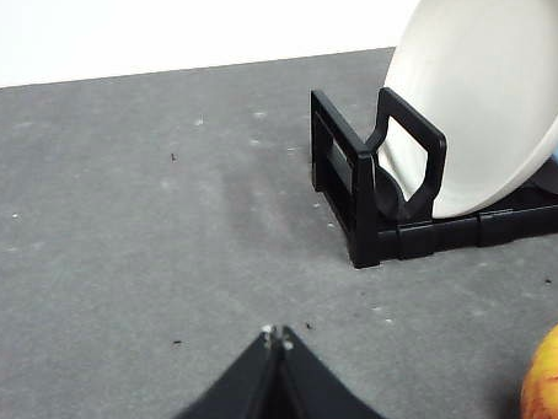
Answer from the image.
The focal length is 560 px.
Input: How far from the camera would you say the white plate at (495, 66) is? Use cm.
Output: 38cm.
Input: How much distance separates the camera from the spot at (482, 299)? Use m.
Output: 0.32m.
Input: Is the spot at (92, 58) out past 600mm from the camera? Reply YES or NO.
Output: YES.
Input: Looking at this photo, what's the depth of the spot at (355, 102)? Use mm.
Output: 624mm.
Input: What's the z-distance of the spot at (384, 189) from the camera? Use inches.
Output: 16in.
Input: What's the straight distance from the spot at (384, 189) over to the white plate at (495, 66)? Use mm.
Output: 109mm.
